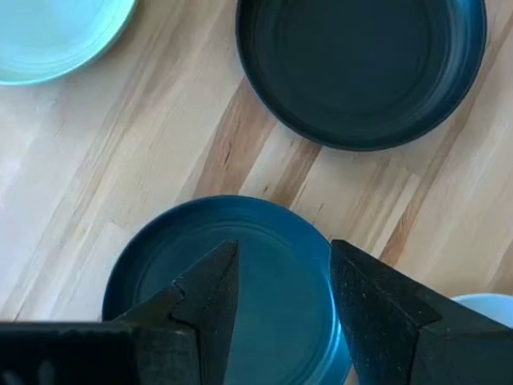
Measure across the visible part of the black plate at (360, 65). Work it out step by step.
Physical size: about 18.0 cm
Edge pixels: (247, 75), (475, 75)
Size in pixels = 475 - 247 = 228 px
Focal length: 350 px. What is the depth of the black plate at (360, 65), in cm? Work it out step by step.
Depth = focal length * physical size / size in pixels = 350 * 18.0 / 228 = 27.6 cm
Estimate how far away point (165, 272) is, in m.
0.284
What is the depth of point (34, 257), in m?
0.299
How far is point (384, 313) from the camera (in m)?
0.071
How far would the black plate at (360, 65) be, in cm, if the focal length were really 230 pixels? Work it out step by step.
Depth = focal length * physical size / size in pixels = 230 * 18.0 / 228 = 18.2 cm
